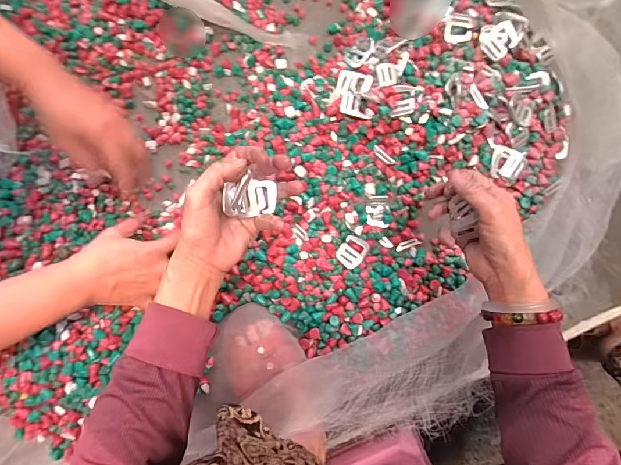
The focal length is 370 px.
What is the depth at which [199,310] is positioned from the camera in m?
0.345

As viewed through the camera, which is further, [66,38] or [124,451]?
[66,38]

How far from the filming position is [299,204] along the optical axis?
50.4 cm

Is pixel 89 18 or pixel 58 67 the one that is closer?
pixel 58 67

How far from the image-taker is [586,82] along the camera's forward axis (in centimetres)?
47.5

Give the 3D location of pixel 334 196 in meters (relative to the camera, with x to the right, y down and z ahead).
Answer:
(0.034, -0.050, 0.512)

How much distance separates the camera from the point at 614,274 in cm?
51.6

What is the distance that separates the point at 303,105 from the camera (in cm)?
51.4

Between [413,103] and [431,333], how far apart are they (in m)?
0.308

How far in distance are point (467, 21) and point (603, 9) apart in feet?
0.644

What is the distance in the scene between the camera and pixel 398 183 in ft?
1.713

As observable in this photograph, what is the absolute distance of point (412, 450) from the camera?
0.490 m

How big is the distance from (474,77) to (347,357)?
40.6 cm

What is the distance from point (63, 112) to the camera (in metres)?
0.389

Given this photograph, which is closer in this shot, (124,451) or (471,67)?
(124,451)

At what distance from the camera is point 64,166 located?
50.2cm

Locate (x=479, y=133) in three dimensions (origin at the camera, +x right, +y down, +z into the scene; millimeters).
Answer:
(222, -129, 482)

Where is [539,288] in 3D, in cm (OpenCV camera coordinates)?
(20.8, 5.1, 33.6)

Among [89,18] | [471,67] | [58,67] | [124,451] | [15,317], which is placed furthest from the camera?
[89,18]

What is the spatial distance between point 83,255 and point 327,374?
0.316m

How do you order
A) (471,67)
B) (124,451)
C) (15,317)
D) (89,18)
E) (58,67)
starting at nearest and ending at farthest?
(124,451), (15,317), (58,67), (471,67), (89,18)

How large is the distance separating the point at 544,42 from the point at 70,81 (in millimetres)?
586

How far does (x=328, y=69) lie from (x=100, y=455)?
51.3 cm
